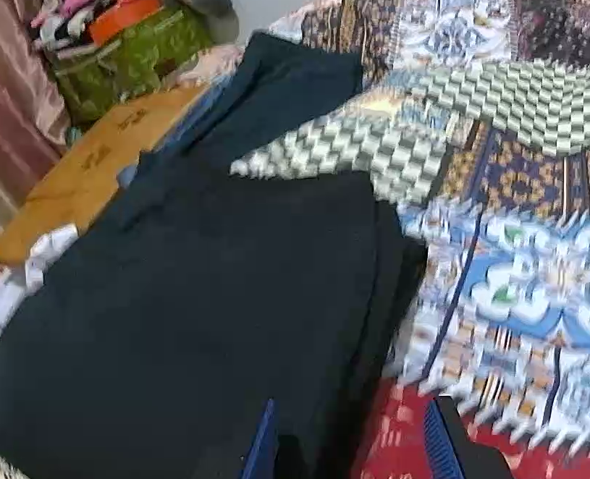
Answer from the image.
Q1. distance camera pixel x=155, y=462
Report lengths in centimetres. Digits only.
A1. 14.6

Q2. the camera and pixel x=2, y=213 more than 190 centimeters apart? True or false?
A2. False.

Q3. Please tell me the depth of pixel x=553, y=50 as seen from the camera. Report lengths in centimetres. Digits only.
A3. 51.5

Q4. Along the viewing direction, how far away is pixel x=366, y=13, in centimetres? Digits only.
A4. 72.4

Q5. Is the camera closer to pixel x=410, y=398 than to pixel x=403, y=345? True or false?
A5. True.

